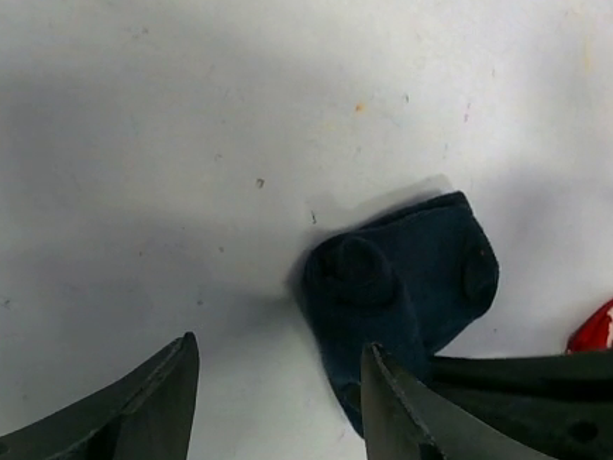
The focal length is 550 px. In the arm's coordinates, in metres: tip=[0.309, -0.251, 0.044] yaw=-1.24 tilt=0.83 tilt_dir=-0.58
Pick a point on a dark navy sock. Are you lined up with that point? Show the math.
Dark navy sock: at (402, 282)
Where the gripper would land, going straight down: (214, 311)
Error right in the picture ≈ 0.053 m
Error up in the picture ≈ 0.005 m
Picture right, in the arm's axes = (cos(yaw), sin(yaw)) = (cos(-1.24), sin(-1.24)) = (0.325, -0.946)
Picture up, in the arm's axes = (-sin(yaw), cos(yaw)) = (0.946, 0.325)
Move = error right · picture right + error up · picture up = 0.053 · (0.325, -0.946) + 0.005 · (0.946, 0.325) = (0.022, -0.049) m
Target = tip + move = (0.309, -0.251) + (0.022, -0.049) = (0.331, -0.300) m
Length of the move = √(0.022² + (-0.049)²) = 0.054 m
Lined up (within 0.02 m)? 0.054 ≥ 0.02, so no
